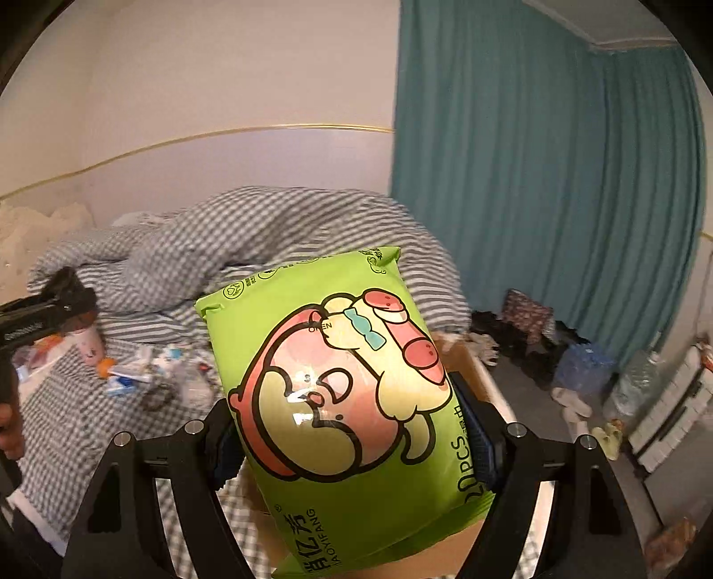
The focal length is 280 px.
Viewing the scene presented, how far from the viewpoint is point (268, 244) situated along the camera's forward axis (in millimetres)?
553

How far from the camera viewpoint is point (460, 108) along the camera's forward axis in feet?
3.766

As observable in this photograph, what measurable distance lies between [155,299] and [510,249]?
1.857 m

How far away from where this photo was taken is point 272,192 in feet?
1.815

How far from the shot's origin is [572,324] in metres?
1.756

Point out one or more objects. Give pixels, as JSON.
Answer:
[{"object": "box", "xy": [468, 369]}]

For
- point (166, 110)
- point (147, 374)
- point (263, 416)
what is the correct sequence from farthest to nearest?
point (166, 110) > point (147, 374) > point (263, 416)

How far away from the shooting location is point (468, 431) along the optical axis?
0.082 metres

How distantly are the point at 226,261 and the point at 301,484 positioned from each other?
53.6 cm

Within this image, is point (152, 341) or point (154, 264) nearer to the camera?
point (154, 264)

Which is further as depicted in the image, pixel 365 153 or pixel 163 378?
pixel 365 153

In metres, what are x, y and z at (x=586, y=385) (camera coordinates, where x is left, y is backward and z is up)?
(-1.339, -1.127, -0.507)

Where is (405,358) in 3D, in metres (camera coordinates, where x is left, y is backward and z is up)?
(-0.017, -0.091, -0.020)

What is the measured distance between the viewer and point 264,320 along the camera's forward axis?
0.312 ft

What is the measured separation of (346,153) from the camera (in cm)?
121.1

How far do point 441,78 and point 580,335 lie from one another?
209.5cm

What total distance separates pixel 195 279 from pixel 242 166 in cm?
94.2

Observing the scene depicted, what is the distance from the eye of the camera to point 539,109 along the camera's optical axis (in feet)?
3.666
